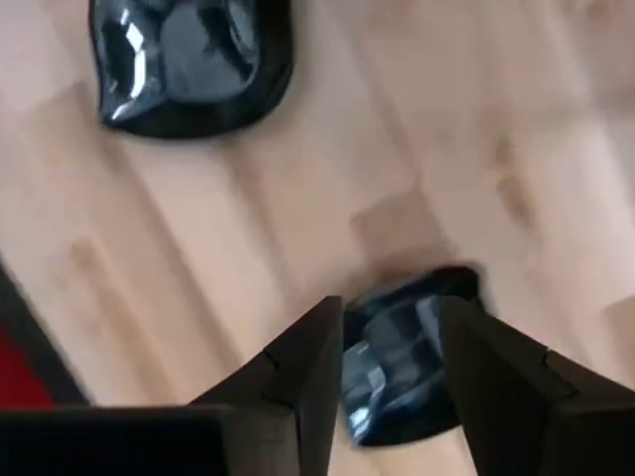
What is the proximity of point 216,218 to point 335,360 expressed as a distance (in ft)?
0.52

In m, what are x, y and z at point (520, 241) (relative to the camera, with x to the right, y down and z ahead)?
(0.104, 0.002, 0.211)

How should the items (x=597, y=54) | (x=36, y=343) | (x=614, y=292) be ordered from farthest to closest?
(x=36, y=343), (x=614, y=292), (x=597, y=54)

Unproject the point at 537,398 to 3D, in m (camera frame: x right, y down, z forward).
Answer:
(0.031, 0.023, 0.057)

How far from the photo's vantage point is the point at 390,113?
20.7 cm

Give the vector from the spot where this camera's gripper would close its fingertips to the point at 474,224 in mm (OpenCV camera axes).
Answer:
(60, -26, 105)

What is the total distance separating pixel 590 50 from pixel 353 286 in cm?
16.2

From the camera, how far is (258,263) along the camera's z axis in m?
0.23

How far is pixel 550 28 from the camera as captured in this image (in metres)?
0.19

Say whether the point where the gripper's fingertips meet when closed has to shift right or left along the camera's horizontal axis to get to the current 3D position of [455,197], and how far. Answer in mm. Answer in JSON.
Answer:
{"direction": "right", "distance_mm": 49}

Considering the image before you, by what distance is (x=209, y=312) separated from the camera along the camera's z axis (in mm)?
241

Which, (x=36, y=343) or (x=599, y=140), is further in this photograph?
(x=36, y=343)

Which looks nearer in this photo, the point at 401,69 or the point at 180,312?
the point at 401,69

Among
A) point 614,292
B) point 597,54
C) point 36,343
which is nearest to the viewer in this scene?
point 597,54

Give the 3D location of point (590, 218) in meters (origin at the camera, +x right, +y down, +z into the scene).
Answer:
(0.138, -0.010, 0.204)

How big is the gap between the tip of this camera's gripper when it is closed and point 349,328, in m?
0.11

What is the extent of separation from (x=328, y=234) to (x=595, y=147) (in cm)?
13.9

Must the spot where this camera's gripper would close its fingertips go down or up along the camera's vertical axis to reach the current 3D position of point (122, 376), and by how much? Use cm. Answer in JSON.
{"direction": "down", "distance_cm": 6.1}

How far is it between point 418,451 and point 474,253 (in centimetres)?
12.1

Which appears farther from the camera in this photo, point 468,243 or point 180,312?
point 180,312

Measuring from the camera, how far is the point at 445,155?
20.8cm

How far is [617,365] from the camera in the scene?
218 millimetres

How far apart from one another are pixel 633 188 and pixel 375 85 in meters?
0.14

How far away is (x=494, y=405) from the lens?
0.07 metres

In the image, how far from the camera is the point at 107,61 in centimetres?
19.4

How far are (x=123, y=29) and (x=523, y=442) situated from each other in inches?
8.22

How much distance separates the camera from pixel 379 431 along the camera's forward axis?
8.75 inches
